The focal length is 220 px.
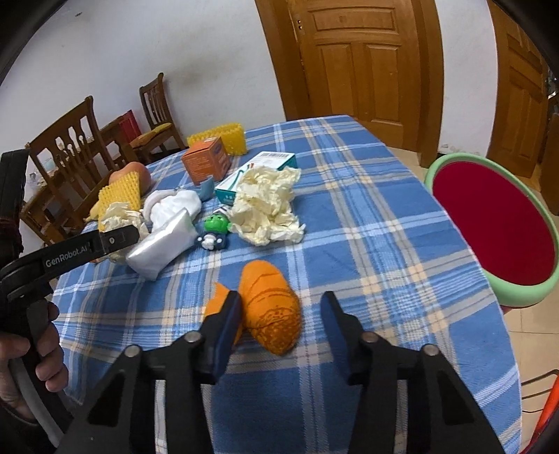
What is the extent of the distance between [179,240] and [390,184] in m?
0.208

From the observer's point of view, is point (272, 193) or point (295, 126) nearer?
point (272, 193)

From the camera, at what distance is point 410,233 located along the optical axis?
0.149 m

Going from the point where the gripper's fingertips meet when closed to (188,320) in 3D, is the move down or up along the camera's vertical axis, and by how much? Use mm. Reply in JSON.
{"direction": "down", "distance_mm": 21}

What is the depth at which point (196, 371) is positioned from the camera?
6.2 cm

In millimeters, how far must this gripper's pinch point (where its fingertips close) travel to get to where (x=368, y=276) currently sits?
61

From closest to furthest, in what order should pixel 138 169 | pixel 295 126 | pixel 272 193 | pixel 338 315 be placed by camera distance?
pixel 338 315
pixel 272 193
pixel 138 169
pixel 295 126

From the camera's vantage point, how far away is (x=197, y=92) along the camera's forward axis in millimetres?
1266

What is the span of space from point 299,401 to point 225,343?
5.7cm

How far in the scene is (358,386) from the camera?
92mm

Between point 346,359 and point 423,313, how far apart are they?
77 mm

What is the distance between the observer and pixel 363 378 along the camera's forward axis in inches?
2.45

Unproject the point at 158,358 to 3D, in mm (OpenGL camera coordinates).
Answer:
(-48, -46, -66)

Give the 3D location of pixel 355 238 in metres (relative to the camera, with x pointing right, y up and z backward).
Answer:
(0.058, 0.003, -0.159)

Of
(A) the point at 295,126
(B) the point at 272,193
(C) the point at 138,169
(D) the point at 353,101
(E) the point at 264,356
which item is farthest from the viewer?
(D) the point at 353,101

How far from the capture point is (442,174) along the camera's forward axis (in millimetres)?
233

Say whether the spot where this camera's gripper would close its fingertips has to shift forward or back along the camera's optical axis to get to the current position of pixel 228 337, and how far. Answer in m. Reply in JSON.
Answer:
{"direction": "back", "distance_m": 0.044}

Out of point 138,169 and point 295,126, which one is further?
point 295,126

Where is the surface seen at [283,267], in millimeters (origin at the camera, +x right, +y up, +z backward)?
(2, -18, -155)

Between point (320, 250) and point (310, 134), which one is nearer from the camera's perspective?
point (320, 250)

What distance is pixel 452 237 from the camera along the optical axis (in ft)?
0.446

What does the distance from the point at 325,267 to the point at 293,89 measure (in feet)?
4.402

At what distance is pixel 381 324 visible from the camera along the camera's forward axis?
0.112 metres

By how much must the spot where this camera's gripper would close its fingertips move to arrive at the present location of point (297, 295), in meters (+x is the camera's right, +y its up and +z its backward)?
(0.010, 0.002, -0.008)

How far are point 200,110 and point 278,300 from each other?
5.913ft

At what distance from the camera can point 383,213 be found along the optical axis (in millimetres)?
169

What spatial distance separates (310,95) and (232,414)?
1.637 m
